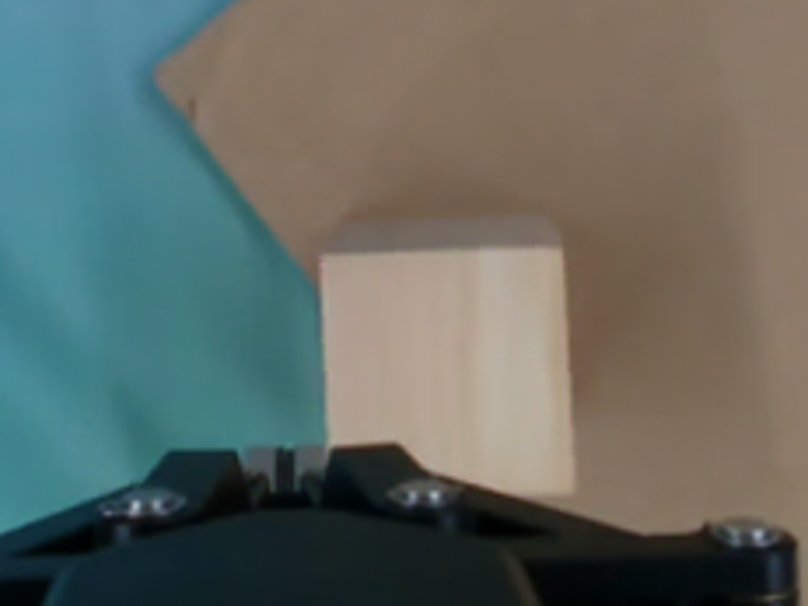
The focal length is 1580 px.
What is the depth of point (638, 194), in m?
0.43
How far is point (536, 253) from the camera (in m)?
0.38
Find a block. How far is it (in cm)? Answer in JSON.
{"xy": [442, 288], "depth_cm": 37.9}
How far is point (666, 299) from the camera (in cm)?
43.2
